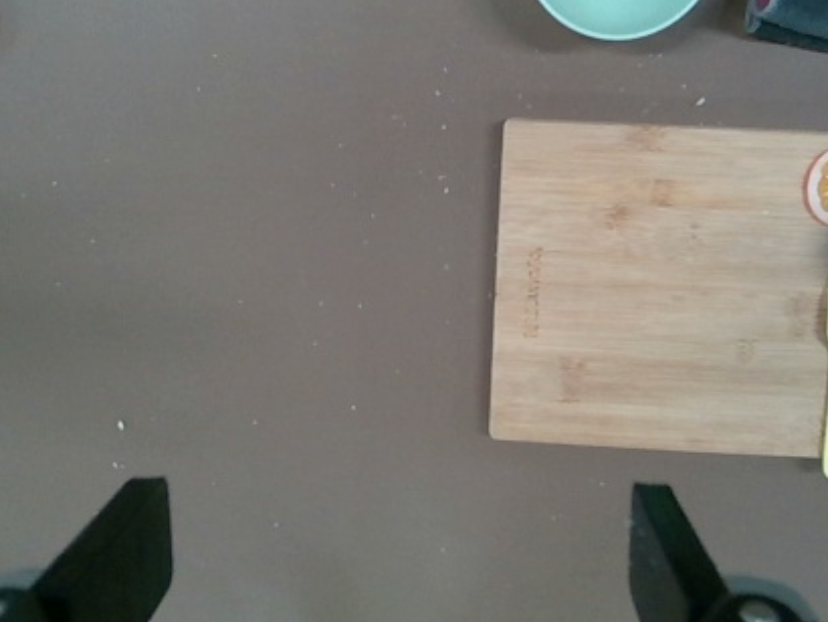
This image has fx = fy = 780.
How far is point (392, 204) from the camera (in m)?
0.56
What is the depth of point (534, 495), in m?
0.60
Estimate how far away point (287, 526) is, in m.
0.63
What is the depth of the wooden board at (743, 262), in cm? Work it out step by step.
Physical size ≈ 23.7 cm
Edges: (735, 453), (750, 130)
Size in pixels = sqrt((750 - 735)^2 + (453 - 130)^2) = 323 px
Distance from the camera = focal length * physical size / size in pixels = 780 * 23.7 / 323 = 57.2 cm
